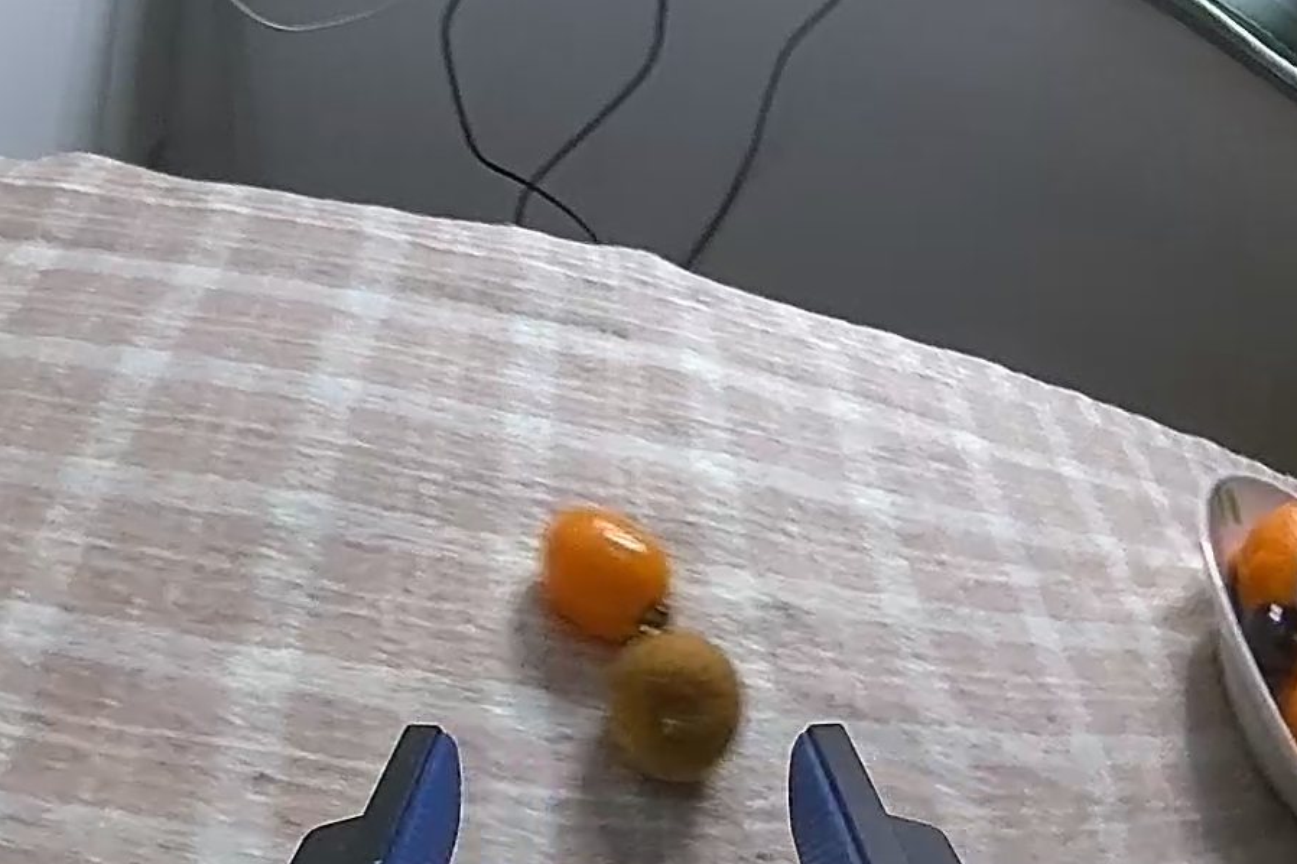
sensor-to-brownish-green small fruit at (670, 682) distance (cm): 16
distance from the brownish-green small fruit at (670, 682) to the cloth at (68, 578) (cm): 12
the cloth at (68, 578) distance from lens (cm): 15
